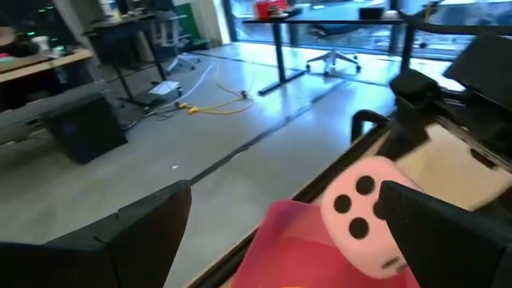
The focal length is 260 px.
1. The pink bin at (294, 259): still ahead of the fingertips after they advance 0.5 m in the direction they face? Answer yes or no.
no
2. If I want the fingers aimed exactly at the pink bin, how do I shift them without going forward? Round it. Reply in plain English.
The move is 0.04 m right and 0.22 m down.
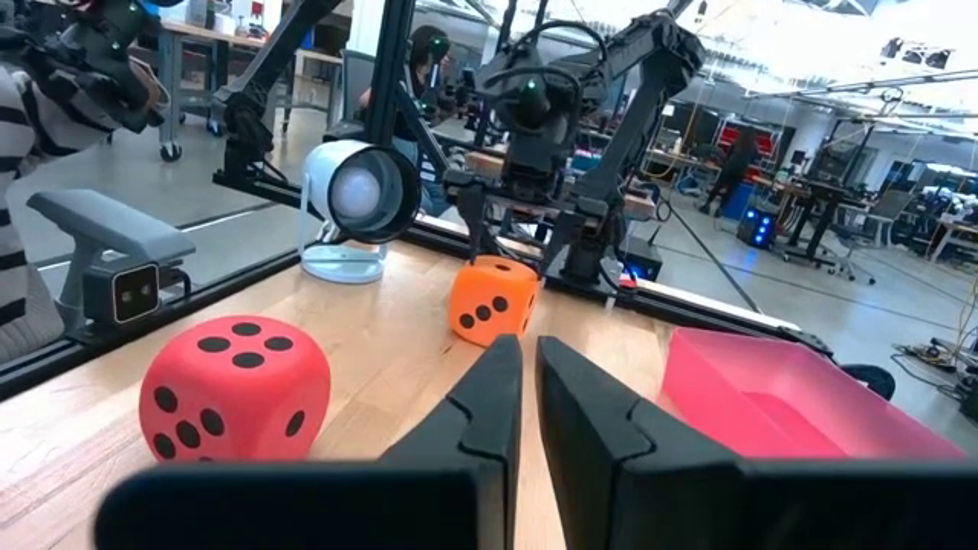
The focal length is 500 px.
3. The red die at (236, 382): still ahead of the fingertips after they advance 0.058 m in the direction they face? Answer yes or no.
yes
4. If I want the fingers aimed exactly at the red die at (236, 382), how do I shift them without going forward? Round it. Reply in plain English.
The move is 0.15 m left and 0.09 m down.
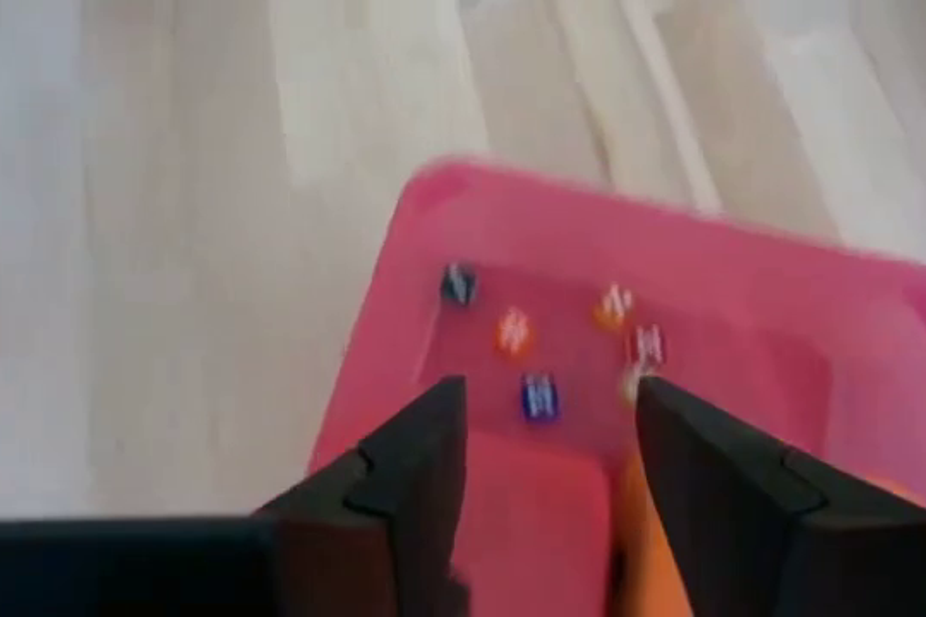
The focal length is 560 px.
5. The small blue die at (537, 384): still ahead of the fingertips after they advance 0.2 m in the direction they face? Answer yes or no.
no
